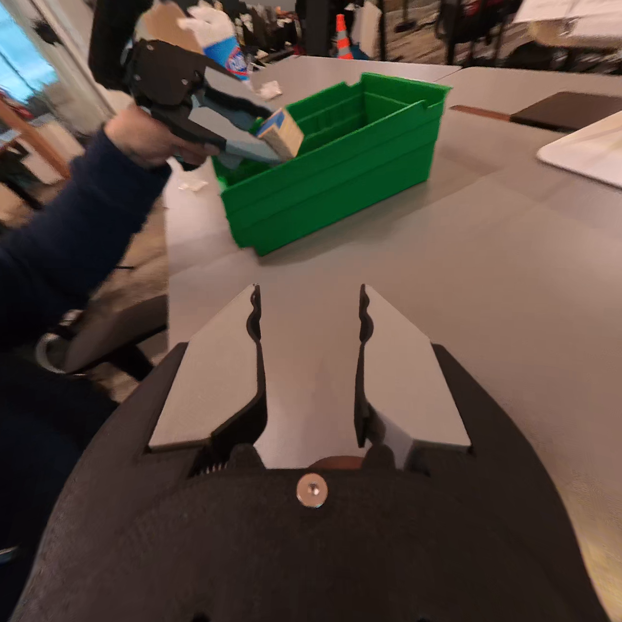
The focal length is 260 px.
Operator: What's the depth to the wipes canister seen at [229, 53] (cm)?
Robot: 59.3 centimeters
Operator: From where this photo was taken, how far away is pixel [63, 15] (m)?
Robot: 4.006 meters
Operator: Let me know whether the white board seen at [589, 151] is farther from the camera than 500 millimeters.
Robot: no
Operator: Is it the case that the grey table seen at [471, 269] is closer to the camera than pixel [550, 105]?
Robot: yes
